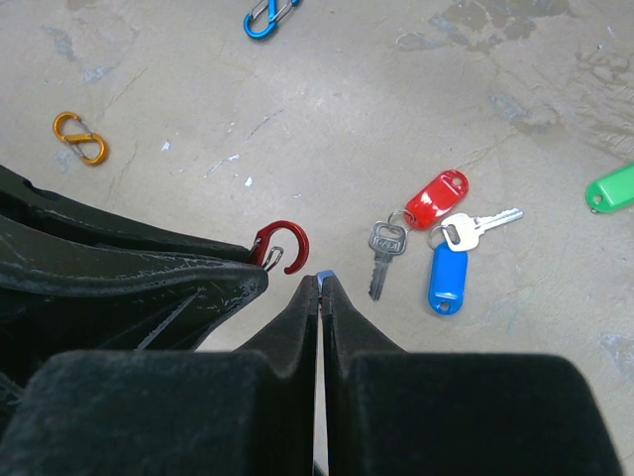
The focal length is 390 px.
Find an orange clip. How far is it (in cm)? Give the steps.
Position in the image: (73, 139)
Edges: (70, 148), (88, 129)
Apparent size = sqrt((88 - 70)**2 + (148 - 129)**2) = 26 px
Real size ~ 2.0 cm
Depth = focal length * real size / apparent size = 390 * 2.0 / 26 = 30.0 cm
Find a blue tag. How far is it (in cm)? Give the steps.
Position in the image: (446, 297)
Edges: (443, 313), (452, 251)
Apparent size = sqrt((452 - 443)**2 + (313 - 251)**2) = 63 px
Real size ~ 4.0 cm
Depth = focal length * real size / apparent size = 390 * 4.0 / 63 = 24.8 cm
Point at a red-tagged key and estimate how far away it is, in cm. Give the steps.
Position in the image: (448, 188)
Edges: (409, 223), (464, 174)
Apparent size = sqrt((464 - 409)**2 + (223 - 174)**2) = 74 px
Real size ~ 4.9 cm
Depth = focal length * real size / apparent size = 390 * 4.9 / 74 = 25.8 cm
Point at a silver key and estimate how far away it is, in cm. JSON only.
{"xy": [388, 238], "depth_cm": 26.3}
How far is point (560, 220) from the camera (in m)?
0.251
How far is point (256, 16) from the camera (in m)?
0.285
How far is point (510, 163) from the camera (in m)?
0.257
